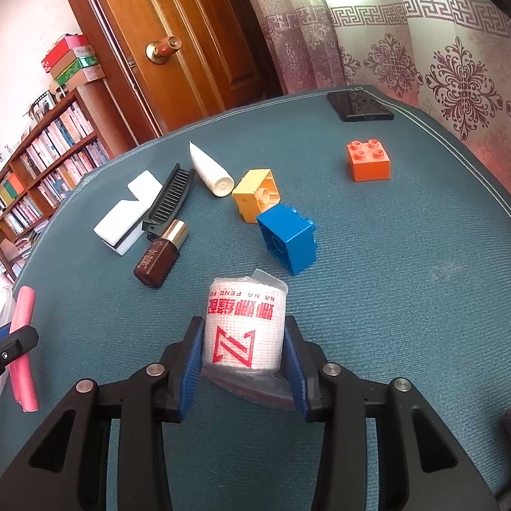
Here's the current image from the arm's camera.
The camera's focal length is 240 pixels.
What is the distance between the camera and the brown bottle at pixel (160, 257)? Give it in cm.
Roughly 17.2 centimetres.
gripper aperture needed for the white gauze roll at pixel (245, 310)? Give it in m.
Roughly 0.032 metres.
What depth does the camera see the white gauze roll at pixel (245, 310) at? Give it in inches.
Roughly 3.6 inches.
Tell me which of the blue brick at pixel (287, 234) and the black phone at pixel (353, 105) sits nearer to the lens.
The blue brick.
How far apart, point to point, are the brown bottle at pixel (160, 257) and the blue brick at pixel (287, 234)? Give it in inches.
Roughly 3.8 inches.
